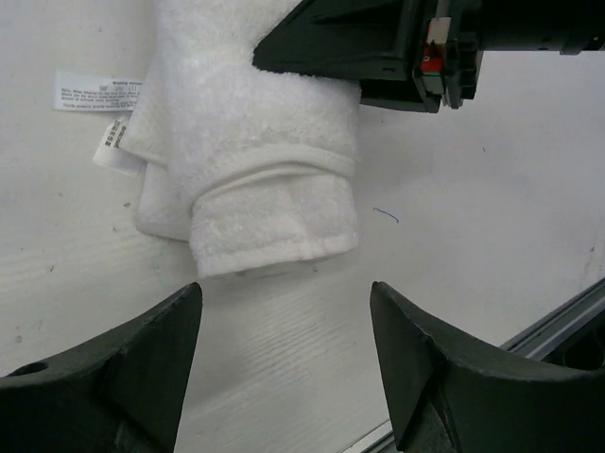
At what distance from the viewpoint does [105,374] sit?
0.248ft

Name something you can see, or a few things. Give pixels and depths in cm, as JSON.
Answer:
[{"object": "label tag", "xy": [95, 94], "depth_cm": 21.3}]

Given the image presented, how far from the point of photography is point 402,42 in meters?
0.14

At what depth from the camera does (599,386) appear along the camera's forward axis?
4.0 centimetres

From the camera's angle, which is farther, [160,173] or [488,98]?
[488,98]

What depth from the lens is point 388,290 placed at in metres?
0.14

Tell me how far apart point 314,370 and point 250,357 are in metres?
0.04

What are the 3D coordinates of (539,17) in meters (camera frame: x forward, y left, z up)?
(0.133, -0.089, 0.080)

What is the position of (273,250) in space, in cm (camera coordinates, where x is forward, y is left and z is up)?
(16.8, 1.2, -0.8)

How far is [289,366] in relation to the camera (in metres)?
0.23

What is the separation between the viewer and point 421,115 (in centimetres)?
31.4

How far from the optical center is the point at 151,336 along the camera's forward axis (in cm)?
9.9

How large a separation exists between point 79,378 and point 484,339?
305mm

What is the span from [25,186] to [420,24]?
0.20 meters

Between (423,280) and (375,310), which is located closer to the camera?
(375,310)

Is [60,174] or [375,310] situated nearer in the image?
[375,310]

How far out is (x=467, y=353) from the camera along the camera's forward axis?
0.08m

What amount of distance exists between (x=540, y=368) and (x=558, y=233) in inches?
14.38
